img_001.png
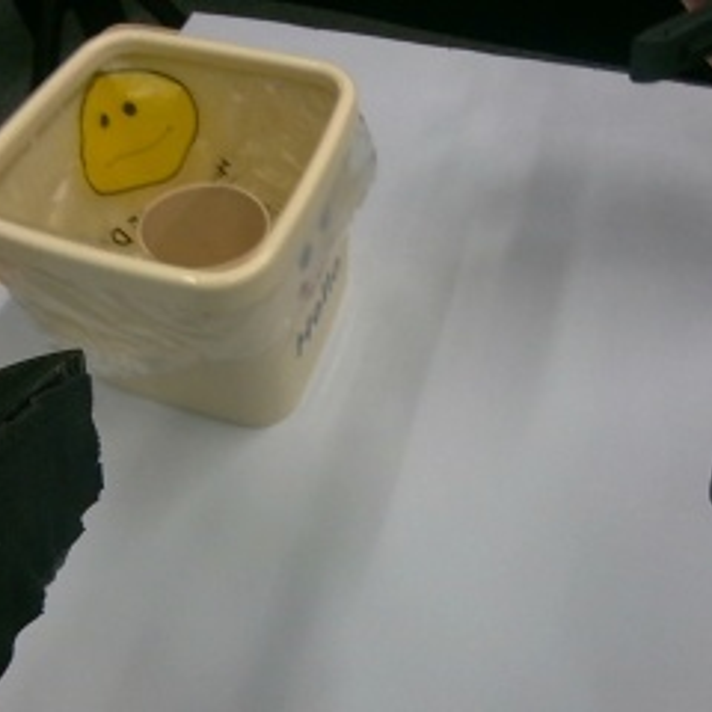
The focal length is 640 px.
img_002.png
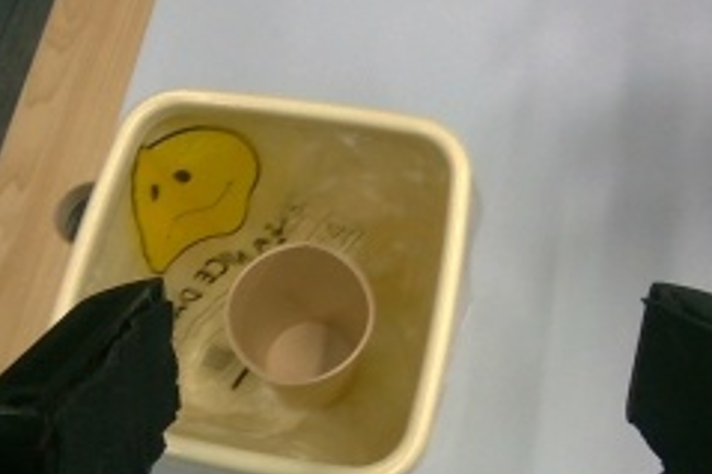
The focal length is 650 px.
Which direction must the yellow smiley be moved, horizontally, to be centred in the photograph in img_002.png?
right

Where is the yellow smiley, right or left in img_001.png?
left

